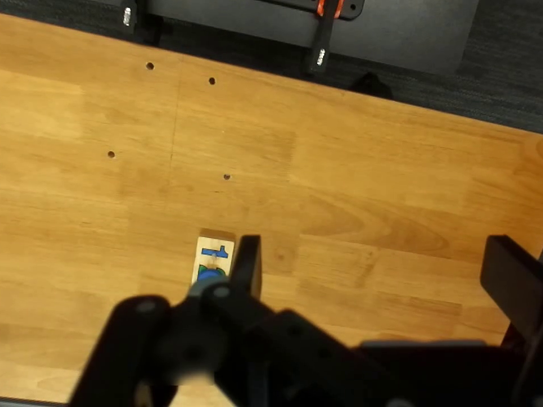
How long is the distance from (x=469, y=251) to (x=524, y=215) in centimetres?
9.7

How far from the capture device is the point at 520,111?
53.86 inches

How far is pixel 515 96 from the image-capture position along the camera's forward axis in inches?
53.26

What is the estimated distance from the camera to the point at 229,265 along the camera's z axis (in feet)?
2.089

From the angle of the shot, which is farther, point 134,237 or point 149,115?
point 134,237

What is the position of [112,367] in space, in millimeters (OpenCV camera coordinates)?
(-32, 34, 87)

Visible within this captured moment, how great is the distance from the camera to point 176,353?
11.1 cm

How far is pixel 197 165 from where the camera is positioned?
1.954ft

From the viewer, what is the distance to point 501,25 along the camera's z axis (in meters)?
1.284

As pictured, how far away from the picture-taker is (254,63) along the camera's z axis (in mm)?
1291

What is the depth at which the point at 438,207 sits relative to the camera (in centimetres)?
60.9

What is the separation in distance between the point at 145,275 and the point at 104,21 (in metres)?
0.946

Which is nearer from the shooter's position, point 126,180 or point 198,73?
point 198,73

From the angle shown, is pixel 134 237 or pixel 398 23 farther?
pixel 134 237

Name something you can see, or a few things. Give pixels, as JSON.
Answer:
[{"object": "round blue disc", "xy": [211, 273]}]

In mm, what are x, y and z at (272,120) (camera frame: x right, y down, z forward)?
(2, -115, 572)

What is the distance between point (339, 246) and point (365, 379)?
56.7 centimetres

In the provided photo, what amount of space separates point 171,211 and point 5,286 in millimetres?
288
